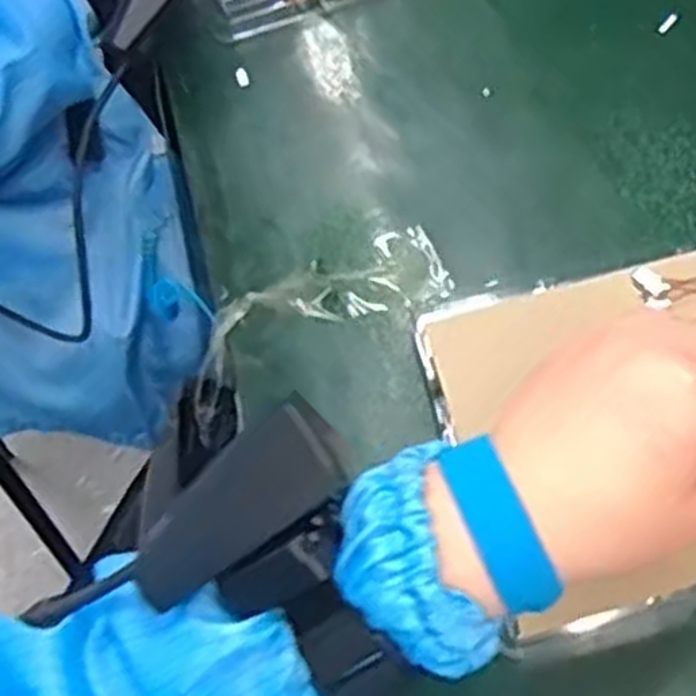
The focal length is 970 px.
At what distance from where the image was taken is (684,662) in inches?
15.37

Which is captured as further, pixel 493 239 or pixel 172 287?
pixel 172 287

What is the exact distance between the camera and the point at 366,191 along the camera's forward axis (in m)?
0.539

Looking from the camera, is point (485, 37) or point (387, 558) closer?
point (387, 558)

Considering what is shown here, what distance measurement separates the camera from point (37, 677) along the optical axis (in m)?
0.312

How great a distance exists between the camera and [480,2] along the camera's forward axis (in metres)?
0.622

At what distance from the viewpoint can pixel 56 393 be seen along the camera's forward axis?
29.51 inches

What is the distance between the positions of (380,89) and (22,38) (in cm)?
20.6

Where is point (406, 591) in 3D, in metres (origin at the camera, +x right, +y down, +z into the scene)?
(0.018, 0.073, 0.303)

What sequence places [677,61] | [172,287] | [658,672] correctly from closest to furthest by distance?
1. [658,672]
2. [677,61]
3. [172,287]

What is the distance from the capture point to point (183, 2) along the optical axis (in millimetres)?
603

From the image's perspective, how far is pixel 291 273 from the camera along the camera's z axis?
0.517 meters

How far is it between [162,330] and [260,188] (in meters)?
0.227

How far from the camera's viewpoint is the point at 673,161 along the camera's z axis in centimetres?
51.7

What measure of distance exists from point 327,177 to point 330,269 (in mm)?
67

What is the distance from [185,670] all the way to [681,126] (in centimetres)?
39.3

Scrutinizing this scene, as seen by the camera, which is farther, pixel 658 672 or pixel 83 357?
pixel 83 357

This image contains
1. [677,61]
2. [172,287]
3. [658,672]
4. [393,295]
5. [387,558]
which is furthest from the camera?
[172,287]

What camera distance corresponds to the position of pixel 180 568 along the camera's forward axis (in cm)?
30.6

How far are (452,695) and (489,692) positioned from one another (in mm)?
15

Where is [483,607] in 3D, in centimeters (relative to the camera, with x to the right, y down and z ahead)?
(4.3, 8.0, 30.9)

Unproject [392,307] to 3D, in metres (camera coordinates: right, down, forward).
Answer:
(0.023, -0.021, 0.492)
